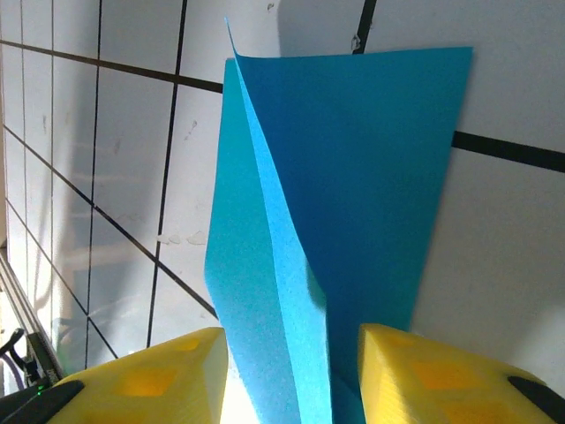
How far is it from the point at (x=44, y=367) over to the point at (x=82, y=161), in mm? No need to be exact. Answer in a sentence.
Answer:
I'd say 265 mm.
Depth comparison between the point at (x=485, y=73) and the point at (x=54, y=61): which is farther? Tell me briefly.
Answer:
The point at (x=54, y=61), I'd say.
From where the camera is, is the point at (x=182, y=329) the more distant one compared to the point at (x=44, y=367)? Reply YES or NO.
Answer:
NO
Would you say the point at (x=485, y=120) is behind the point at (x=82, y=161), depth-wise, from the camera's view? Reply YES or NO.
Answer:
NO
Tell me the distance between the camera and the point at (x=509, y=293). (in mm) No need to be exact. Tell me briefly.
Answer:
About 83 mm from the camera.
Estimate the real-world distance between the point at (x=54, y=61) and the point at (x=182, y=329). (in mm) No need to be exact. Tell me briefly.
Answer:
Approximately 259 mm.
